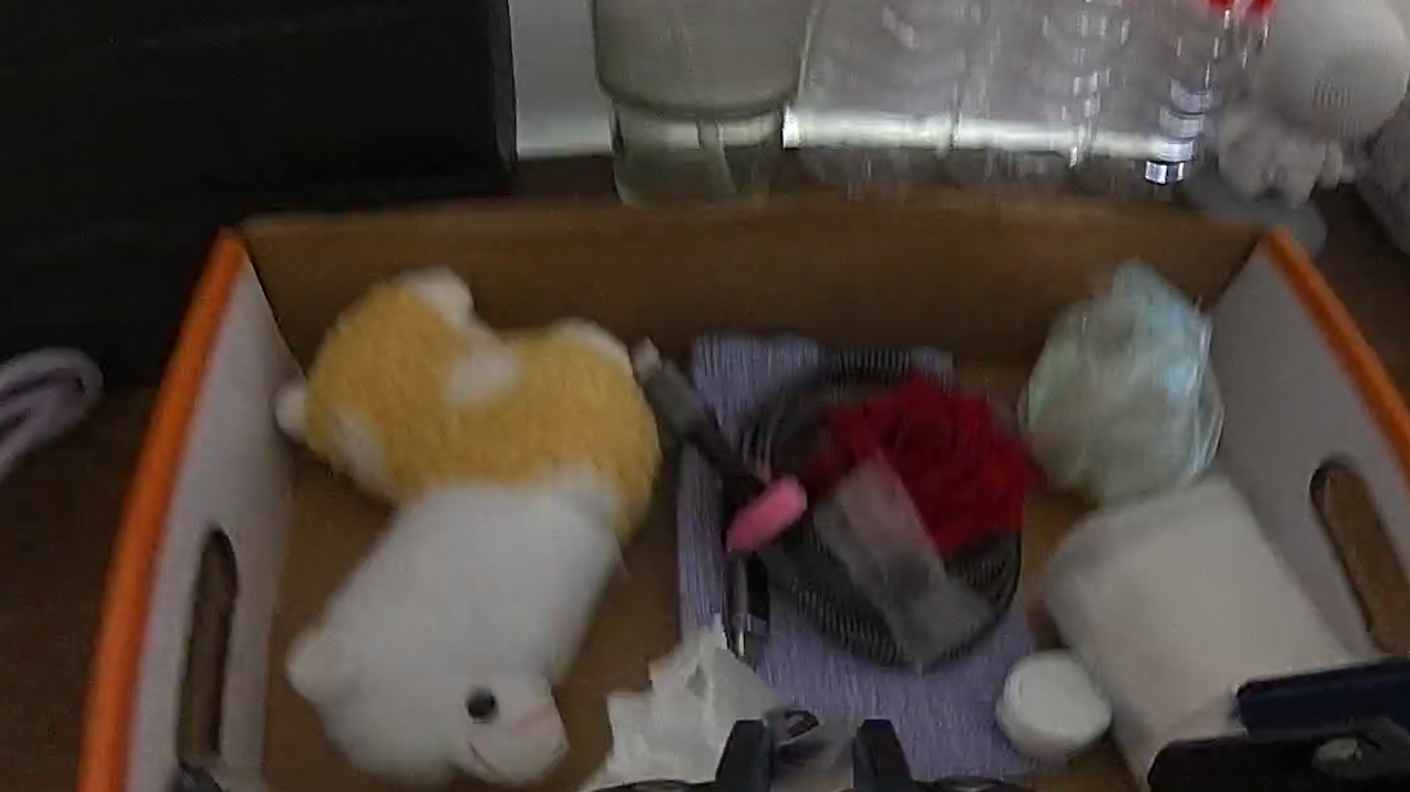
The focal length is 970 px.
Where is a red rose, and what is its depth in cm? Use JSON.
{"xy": [950, 450], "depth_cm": 24.3}
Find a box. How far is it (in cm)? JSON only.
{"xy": [242, 531], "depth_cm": 21.7}
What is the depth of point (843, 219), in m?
0.254
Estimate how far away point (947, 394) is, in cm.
25.0
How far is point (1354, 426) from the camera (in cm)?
25.8
